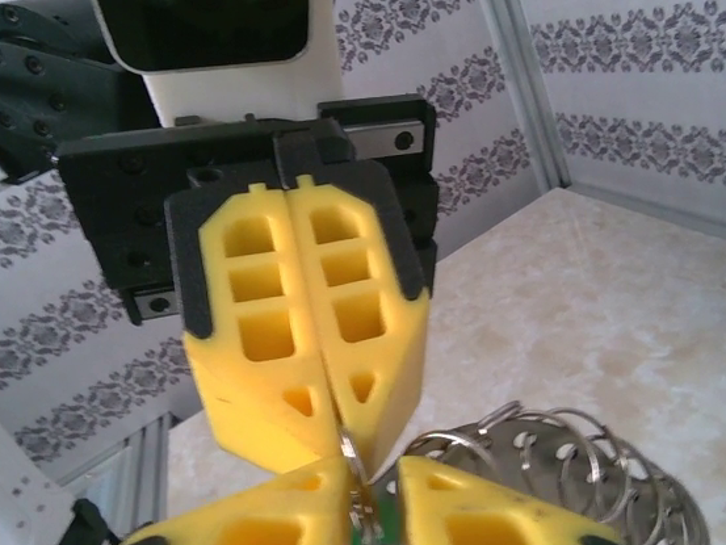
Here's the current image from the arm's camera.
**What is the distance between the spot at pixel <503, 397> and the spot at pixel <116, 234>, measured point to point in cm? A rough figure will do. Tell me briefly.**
They're about 46 centimetres apart.

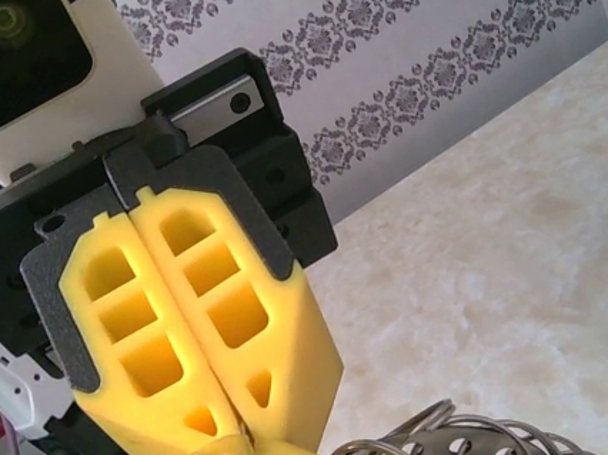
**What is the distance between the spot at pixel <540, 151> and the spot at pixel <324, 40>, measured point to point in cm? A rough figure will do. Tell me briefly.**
They're about 29 centimetres apart.

